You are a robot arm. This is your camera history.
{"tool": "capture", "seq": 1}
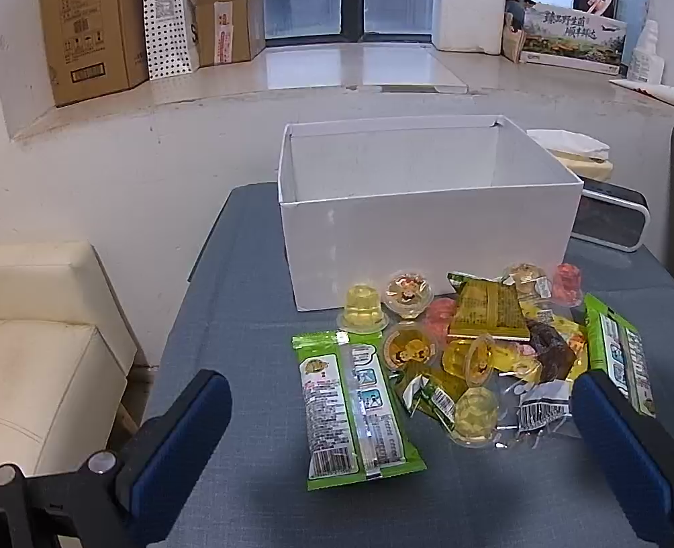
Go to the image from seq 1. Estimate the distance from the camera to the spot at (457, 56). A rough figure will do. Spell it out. Eighty-two centimetres
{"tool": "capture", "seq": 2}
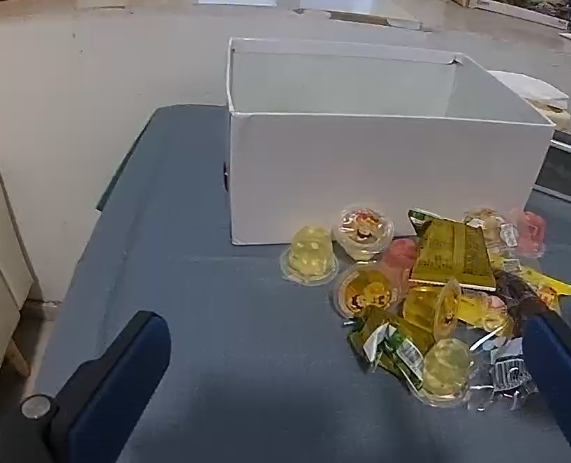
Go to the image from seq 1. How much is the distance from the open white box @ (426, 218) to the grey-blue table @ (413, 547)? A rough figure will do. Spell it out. Twenty-six centimetres
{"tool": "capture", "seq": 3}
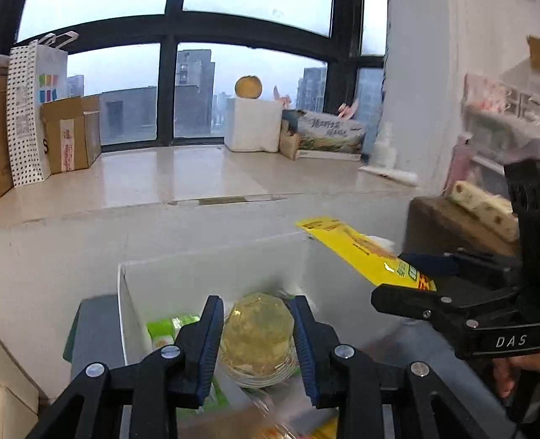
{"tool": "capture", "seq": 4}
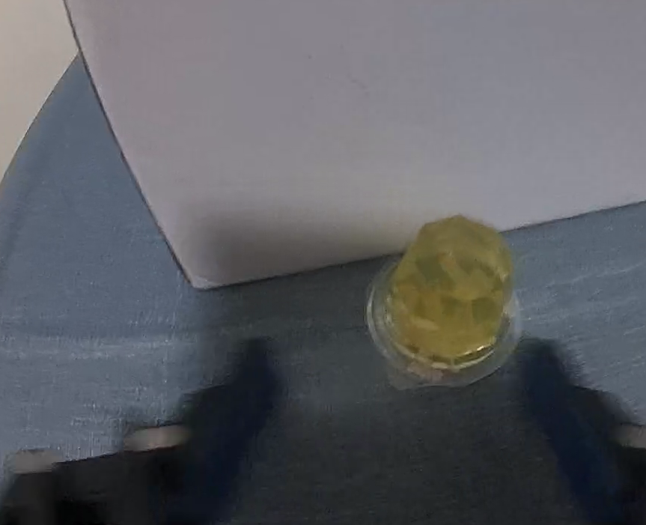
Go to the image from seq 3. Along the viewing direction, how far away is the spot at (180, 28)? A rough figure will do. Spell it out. Sixty-eight centimetres
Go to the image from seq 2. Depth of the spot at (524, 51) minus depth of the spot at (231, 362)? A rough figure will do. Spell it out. Thirty-one centimetres
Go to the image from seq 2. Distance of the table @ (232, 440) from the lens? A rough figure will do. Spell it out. Twenty-three centimetres
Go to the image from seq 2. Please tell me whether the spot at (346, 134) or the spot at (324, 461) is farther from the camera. The spot at (346, 134)
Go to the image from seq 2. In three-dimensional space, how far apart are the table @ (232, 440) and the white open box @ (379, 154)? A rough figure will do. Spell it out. Twenty-three centimetres
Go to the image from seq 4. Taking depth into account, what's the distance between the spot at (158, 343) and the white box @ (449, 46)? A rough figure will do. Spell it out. Twelve centimetres
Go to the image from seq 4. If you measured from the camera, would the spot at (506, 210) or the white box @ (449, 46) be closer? The white box @ (449, 46)
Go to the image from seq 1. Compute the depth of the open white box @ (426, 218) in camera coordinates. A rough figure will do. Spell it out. Thirty-four centimetres
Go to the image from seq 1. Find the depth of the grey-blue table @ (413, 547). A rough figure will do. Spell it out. Twenty-two centimetres
